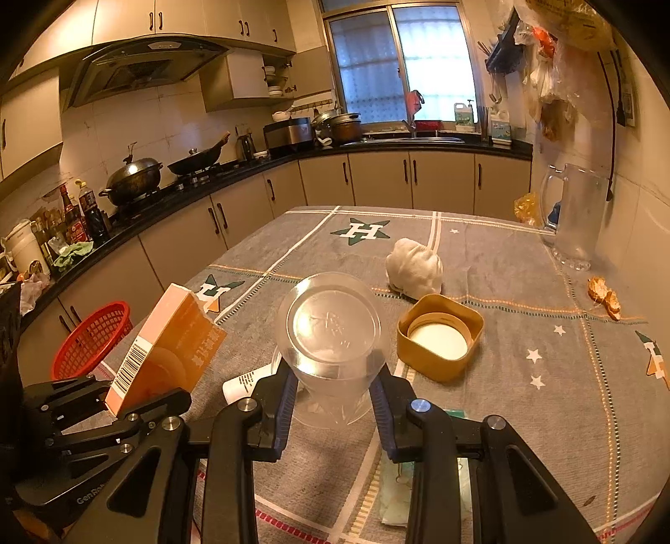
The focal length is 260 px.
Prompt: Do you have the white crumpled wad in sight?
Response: yes

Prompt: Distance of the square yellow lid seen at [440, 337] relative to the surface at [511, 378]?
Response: 3.0 inches

